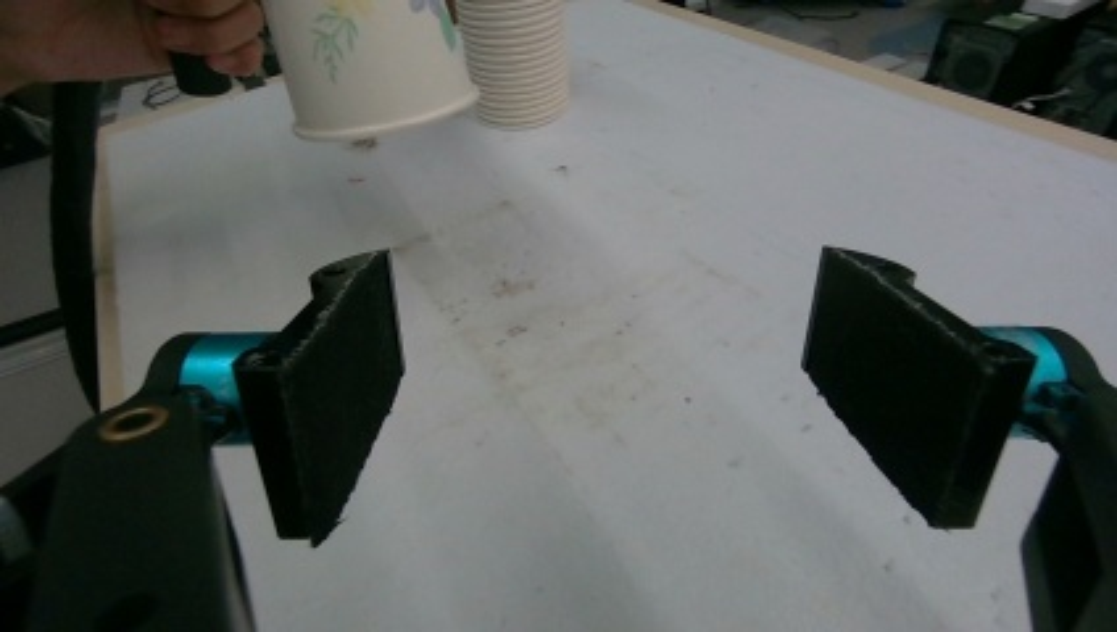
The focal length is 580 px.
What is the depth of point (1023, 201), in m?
0.30
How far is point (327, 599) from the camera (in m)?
0.18
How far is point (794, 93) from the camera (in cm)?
41.9
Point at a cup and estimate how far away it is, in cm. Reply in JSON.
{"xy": [370, 53], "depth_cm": 18.5}
